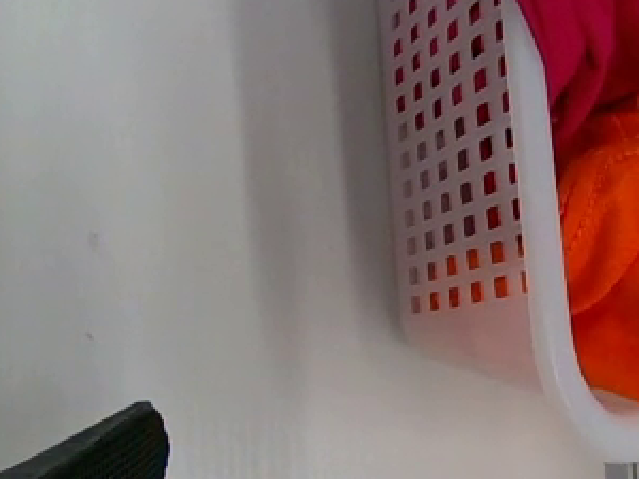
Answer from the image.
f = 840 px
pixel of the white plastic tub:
(459, 94)
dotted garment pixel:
Not in the image
